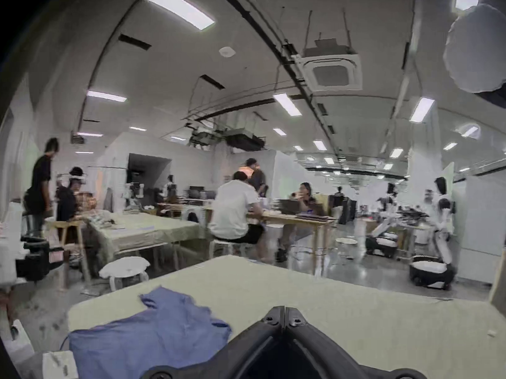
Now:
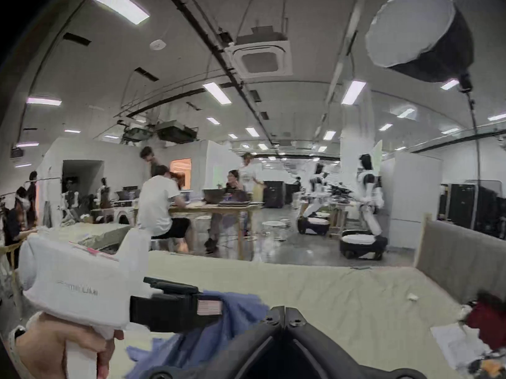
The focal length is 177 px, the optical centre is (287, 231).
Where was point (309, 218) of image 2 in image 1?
[378, 238]
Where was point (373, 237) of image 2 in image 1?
[444, 266]
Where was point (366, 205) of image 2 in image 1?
[440, 231]
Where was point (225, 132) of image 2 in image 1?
[291, 143]
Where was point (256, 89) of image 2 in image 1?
[323, 102]
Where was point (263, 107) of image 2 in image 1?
[330, 121]
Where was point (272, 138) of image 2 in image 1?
[338, 153]
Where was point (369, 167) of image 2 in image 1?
[444, 191]
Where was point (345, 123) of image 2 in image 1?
[413, 141]
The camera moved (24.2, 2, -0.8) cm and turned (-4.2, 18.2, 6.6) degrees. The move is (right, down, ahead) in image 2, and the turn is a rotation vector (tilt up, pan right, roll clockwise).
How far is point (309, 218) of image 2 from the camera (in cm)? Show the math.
Same point in image 1: (378, 238)
Lens distortion: too large to triangulate
Depth by eye ~ 378.5 cm
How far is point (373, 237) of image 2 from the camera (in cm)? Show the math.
Same point in image 1: (444, 266)
Lens distortion: too large to triangulate
Depth by eye ~ 237.5 cm
